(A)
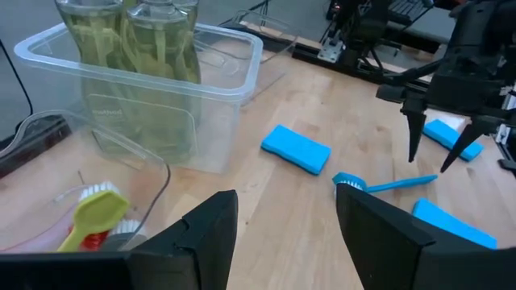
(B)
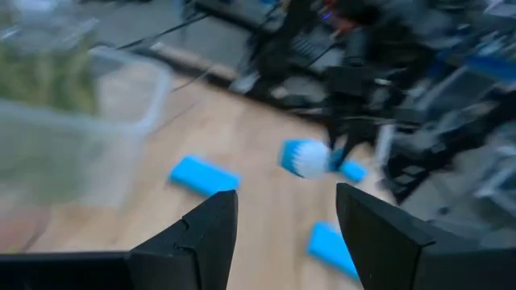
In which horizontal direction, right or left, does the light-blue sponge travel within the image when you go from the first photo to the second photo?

Left.

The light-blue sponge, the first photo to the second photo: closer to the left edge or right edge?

Left edge.

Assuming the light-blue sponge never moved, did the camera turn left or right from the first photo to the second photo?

Right.

